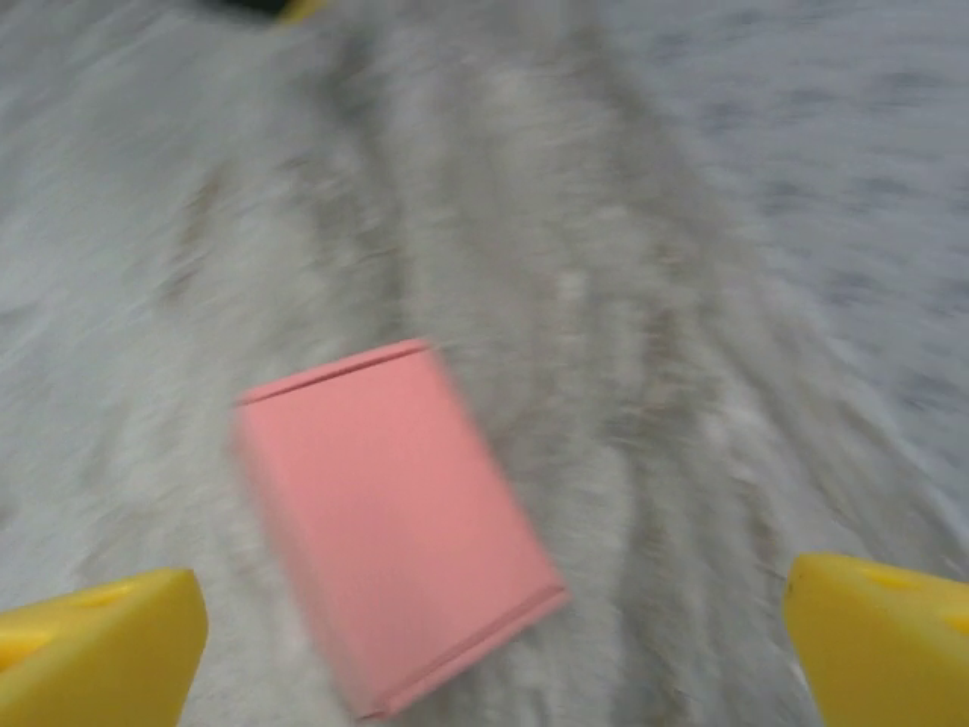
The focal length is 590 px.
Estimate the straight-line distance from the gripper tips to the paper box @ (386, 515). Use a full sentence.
The distance separating the paper box @ (386, 515) from the fingertips is 0.18 meters.
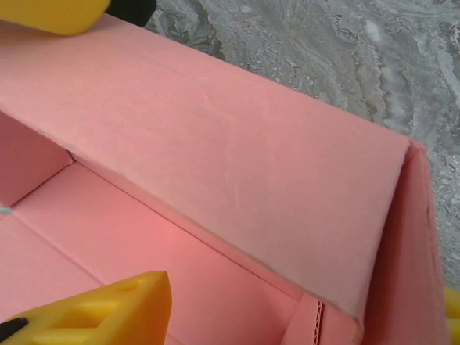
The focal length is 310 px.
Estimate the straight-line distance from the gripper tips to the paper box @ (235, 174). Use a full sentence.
The distance separating the paper box @ (235, 174) from the fingertips is 0.05 meters.
